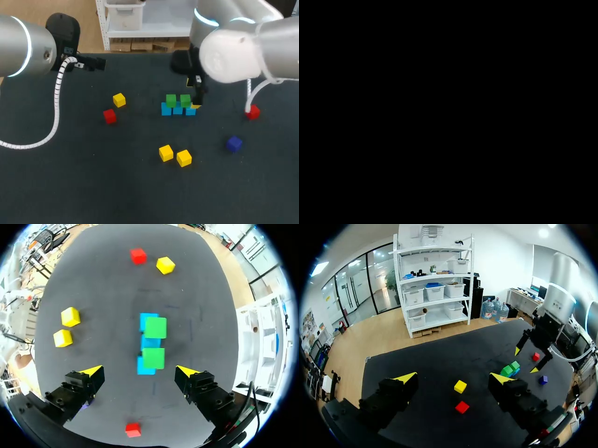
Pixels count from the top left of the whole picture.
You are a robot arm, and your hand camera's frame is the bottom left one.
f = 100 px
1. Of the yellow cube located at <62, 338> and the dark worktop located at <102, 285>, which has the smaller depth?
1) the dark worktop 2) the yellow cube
2) the yellow cube
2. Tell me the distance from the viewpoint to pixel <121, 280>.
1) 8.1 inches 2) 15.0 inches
1) 8.1 inches
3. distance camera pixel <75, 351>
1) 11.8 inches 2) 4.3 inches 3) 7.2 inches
3) 7.2 inches
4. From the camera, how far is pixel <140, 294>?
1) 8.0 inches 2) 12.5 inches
1) 8.0 inches
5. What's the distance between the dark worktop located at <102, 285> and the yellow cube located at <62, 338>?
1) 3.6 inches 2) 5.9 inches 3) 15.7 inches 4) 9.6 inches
2) 5.9 inches
